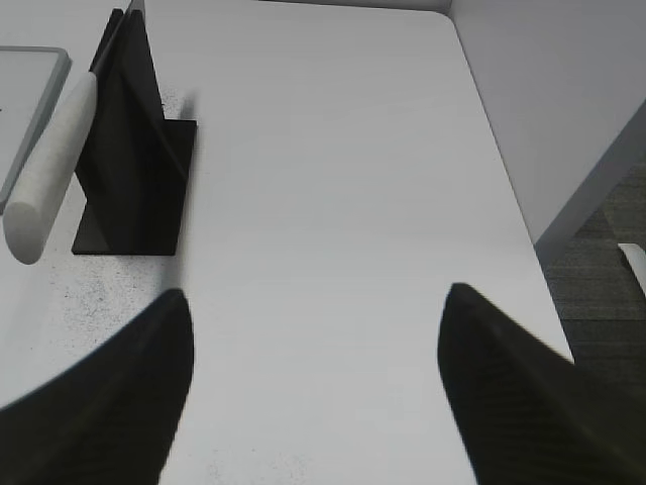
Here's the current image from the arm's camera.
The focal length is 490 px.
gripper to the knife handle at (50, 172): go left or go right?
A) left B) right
A) left
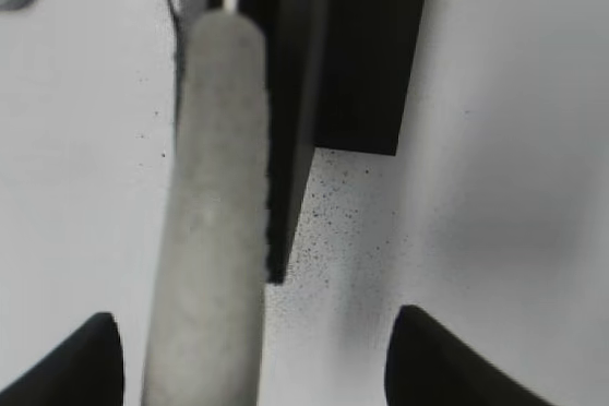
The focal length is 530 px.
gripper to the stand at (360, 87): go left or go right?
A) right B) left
A) right
